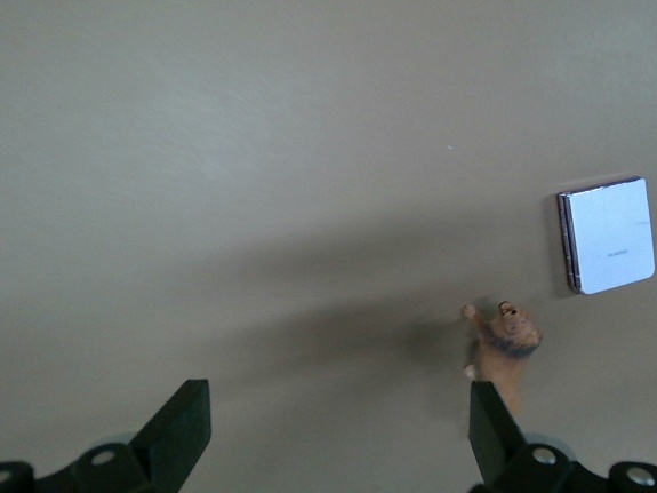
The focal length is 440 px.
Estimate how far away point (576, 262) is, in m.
0.357
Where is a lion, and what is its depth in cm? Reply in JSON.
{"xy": [507, 350], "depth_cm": 30.1}
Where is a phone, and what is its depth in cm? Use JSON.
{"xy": [608, 236], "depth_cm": 35.7}
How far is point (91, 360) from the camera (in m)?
0.311
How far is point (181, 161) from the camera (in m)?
0.309
